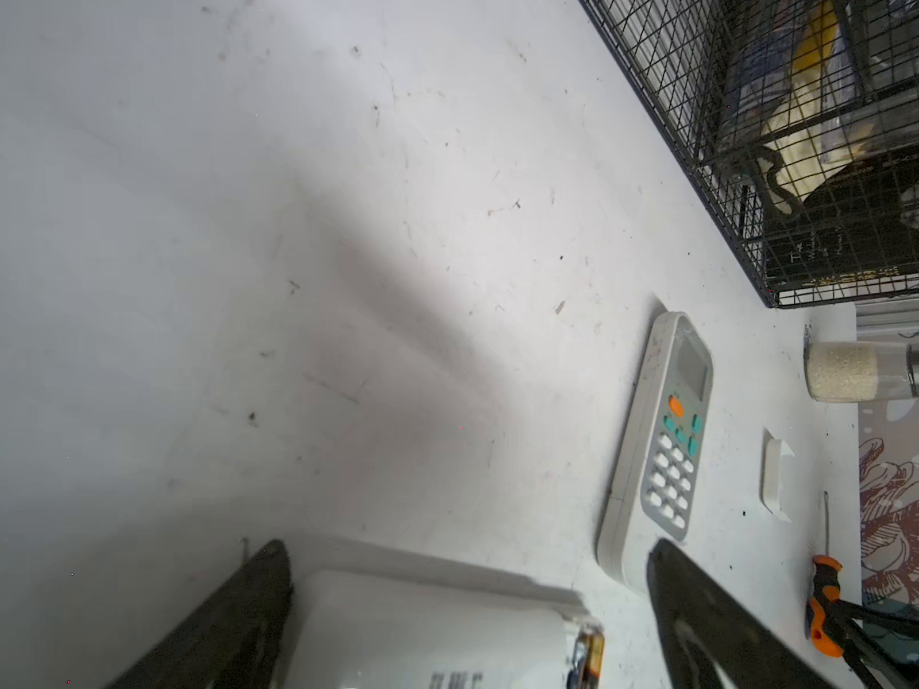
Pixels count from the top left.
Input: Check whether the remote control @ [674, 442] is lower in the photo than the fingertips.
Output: no
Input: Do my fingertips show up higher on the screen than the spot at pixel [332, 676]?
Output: yes
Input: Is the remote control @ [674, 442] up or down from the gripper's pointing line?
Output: down
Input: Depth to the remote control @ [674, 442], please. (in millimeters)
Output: 195 mm
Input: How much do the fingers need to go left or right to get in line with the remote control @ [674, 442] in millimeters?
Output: 107 mm to the right
